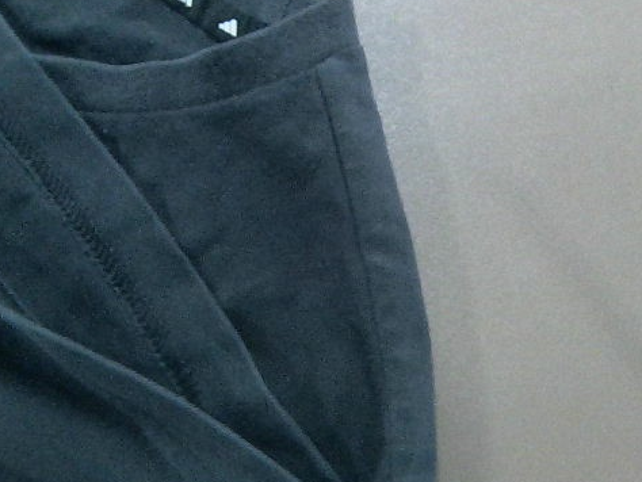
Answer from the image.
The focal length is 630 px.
**depth of point (x=52, y=276)
[A] 0.17 m
[B] 0.27 m**
A

**what depth is point (x=348, y=104) at
[A] 0.18 m
[B] 0.12 m**
A

**What's the range from the camera to point (x=276, y=202)?
[A] 0.18 m
[B] 0.09 m**
A

**Where along the depth axis is point (x=304, y=228), counting from the camera?
[A] 0.18 m
[B] 0.25 m**
A

**Give the depth of point (x=230, y=134) relative to the camera.
[A] 0.86 m
[B] 0.40 m
[C] 0.18 m
[D] 0.08 m**
C

**Is point (x=630, y=155) at less than 0.4 m from the camera?
[A] No
[B] Yes**
B

